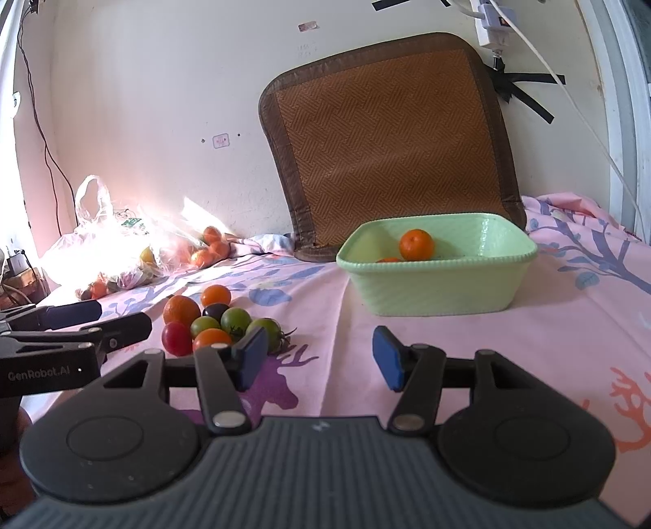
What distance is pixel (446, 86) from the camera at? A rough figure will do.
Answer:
about 15in
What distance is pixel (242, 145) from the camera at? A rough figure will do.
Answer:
about 20in
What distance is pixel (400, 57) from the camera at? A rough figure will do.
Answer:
about 15in
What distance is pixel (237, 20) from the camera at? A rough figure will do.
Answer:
about 16in
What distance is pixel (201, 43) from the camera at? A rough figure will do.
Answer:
about 17in
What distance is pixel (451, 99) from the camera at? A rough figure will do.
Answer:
about 15in
